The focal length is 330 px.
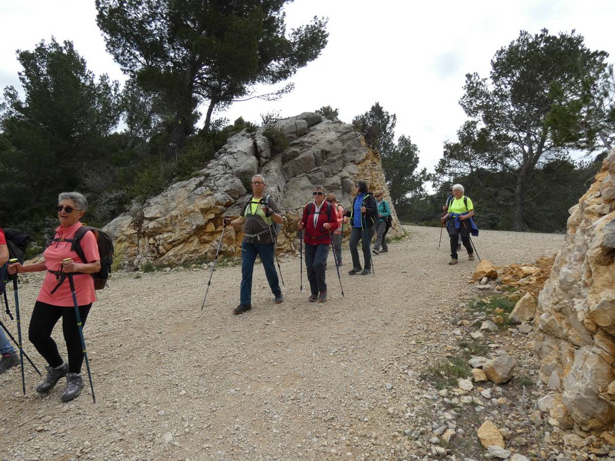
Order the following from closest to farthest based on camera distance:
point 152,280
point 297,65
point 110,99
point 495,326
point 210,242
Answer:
point 495,326, point 152,280, point 210,242, point 297,65, point 110,99

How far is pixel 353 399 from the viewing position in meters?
3.07

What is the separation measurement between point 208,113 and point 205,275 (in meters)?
10.4

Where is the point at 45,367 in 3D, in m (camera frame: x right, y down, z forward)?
(-3.15, 1.64, 3.91)

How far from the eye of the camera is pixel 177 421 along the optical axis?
9.46 ft

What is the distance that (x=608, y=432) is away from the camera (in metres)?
2.15

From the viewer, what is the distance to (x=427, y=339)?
4.12 metres

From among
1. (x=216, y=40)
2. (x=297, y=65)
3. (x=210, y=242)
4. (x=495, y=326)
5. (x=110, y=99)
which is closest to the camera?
(x=495, y=326)

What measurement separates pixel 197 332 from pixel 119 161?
52.9ft

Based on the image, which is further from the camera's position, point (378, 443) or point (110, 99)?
point (110, 99)

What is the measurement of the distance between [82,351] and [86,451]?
100cm

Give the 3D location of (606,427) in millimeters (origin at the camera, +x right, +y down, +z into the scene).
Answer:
(1998, 1319, 2178)

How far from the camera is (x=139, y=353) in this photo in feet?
13.9

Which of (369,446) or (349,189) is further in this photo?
(349,189)

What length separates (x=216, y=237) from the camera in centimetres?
1090

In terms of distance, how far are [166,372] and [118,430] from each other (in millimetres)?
936

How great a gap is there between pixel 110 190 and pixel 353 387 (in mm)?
13870

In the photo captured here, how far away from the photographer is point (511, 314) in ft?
13.8

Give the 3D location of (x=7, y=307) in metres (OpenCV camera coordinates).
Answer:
(-3.60, 0.93, 3.91)

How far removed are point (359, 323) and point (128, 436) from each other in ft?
9.97

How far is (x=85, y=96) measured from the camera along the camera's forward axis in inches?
711

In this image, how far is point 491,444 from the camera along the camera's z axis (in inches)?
93.2

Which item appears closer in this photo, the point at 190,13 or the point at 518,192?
the point at 190,13
